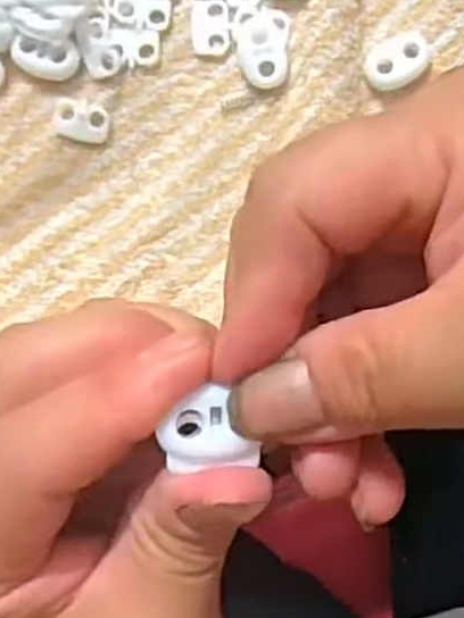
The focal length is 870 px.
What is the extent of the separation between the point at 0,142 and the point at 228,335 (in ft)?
0.53

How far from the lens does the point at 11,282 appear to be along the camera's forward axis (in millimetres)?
293

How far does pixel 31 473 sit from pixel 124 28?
0.17 meters

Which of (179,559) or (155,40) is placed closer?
(179,559)

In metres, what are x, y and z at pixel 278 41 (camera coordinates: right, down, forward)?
(0.015, -0.087, 0.280)

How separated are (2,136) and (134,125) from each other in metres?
0.04

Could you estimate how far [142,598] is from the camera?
17.7 cm

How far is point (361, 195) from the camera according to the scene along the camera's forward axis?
0.500 feet

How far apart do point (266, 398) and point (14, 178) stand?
16.3 cm

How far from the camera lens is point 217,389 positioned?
0.17m

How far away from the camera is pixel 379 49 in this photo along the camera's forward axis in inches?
10.99

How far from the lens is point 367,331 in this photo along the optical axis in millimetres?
155

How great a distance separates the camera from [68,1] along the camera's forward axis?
0.920ft

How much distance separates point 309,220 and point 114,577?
0.277 feet

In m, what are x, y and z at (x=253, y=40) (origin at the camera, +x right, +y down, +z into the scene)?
(0.007, -0.088, 0.281)

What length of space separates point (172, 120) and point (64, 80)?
3.8cm

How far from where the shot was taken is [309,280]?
0.522 ft

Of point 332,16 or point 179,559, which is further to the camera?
point 332,16

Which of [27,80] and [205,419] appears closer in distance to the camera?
[205,419]

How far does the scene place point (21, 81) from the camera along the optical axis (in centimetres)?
29.4

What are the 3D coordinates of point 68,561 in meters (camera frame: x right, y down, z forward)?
(-0.033, 0.052, 0.184)
